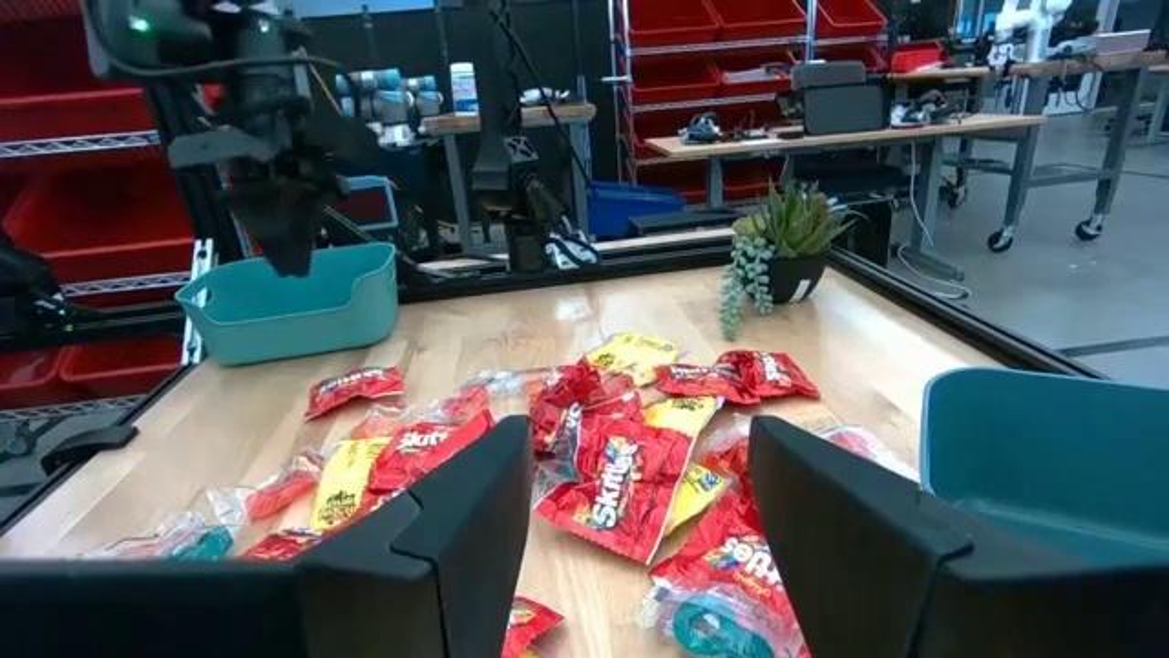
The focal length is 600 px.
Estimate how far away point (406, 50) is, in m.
2.913
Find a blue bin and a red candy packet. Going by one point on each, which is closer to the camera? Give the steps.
Blue bin: at (1045, 445), depth ~ 29.4 cm
Red candy packet: at (371, 382), depth ~ 51.0 cm
Comparison: 29.4 < 51.0
Closer: blue bin
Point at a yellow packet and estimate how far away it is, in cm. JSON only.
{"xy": [351, 463], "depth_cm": 38.8}
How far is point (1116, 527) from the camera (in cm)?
29.1
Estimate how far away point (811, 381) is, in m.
0.471
